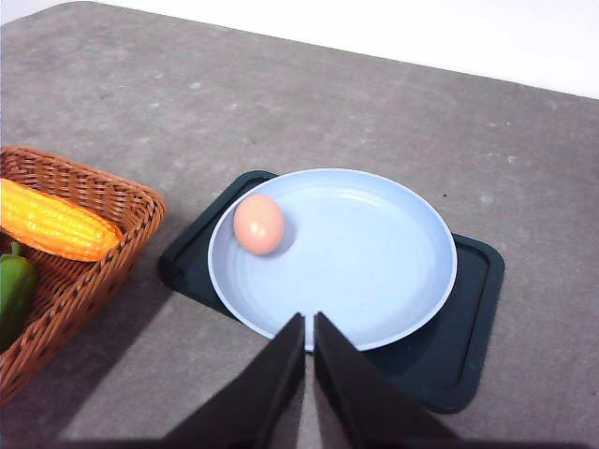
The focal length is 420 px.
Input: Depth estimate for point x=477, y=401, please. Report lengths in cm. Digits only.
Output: 28.7
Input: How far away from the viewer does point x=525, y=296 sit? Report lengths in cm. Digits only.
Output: 34.9
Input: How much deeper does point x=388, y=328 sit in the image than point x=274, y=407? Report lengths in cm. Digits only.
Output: 23.1
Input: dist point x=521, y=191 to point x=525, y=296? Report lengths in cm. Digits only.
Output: 14.0
